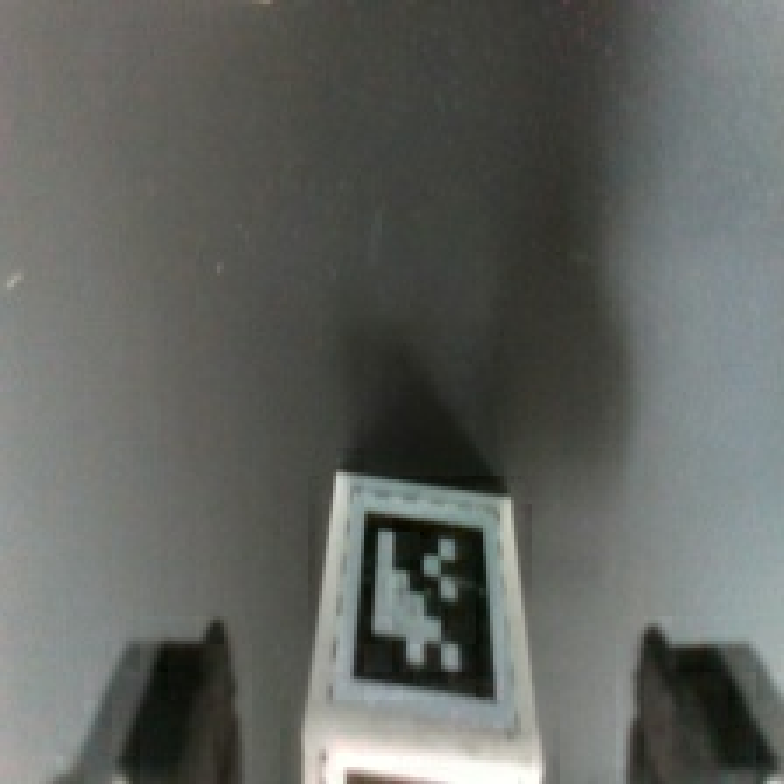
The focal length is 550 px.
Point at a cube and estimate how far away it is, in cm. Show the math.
Position in the image: (421, 666)
Edge pixels: (320, 628), (523, 628)
Apparent size = 523 - 320 = 203 px
Real size: about 3.0 cm
Depth = focal length * real size / apparent size = 550 * 3.0 / 203 = 8.1 cm
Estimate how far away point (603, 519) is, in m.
0.097
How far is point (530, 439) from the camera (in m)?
0.092
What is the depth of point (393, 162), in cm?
7.9
